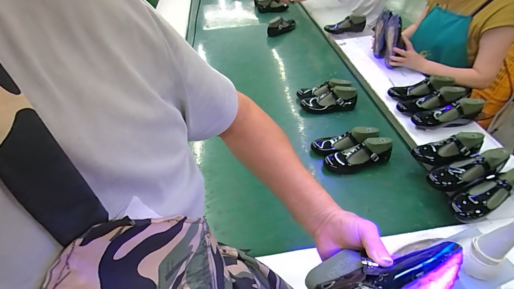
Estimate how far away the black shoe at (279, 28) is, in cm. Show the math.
Opposite edges: (267, 31), (295, 21)
Actual size parallel to the image plane ≈ 20.2 cm
Apparent size = √((295 - 267)² + (31 - 21)²) = 30 px
Focal length ≈ 260 px
Depth = focal length × actual size / apparent size = 260 × 20.2 / 30 = 175.1 cm
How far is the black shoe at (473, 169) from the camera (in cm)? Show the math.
Opposite edges: (429, 184), (510, 155)
Actual size parallel to the image plane ≈ 24.3 cm
Apparent size = √((510 - 429)² + (184 - 155)²) = 86 px
Depth = focal length × actual size / apparent size = 260 × 24.3 / 86 = 73.5 cm
